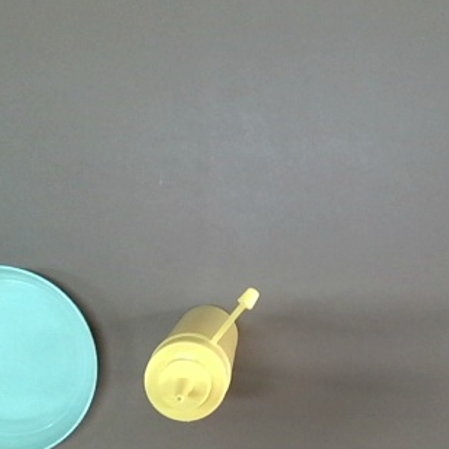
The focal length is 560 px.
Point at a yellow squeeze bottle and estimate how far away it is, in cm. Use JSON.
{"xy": [190, 370], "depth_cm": 41.1}
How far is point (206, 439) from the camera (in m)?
0.586
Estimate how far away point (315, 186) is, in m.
0.561
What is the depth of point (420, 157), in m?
0.558
